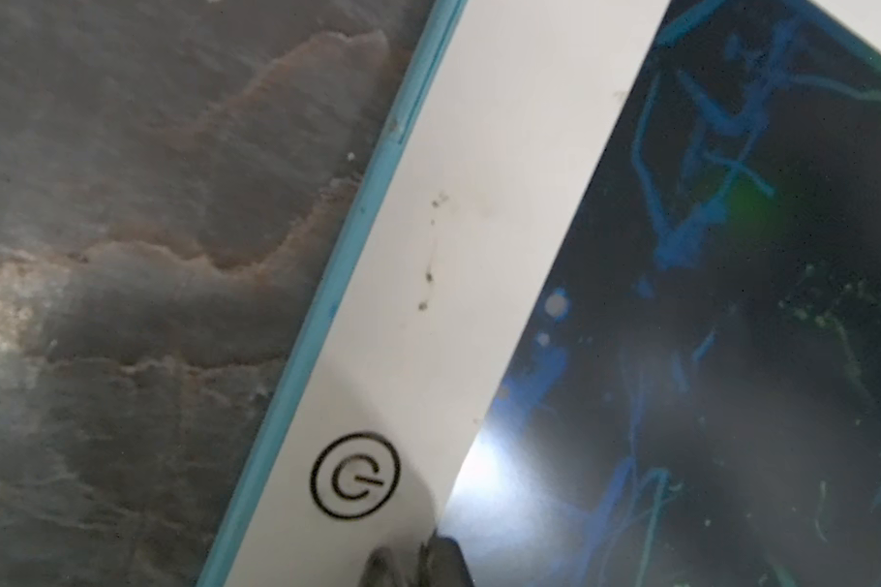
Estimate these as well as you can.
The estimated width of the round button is 0.013 meters.
